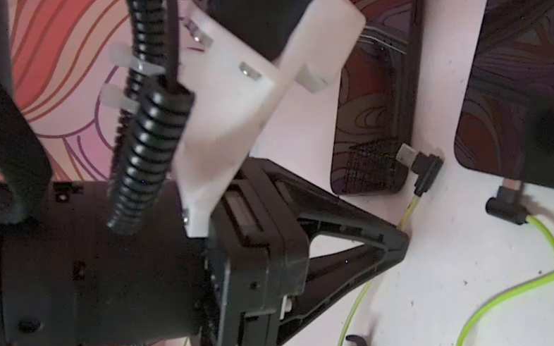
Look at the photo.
Let me know the depth of pixel (462,133). Report lengths in meters. Leave out the unit.
0.203
What depth does the camera see pixel (540,192) at (meters)? Leave out the unit.
0.166
how far away is pixel (412,321) from the camera in this shot
Report lengths in meters. Leave out the unit.
0.219
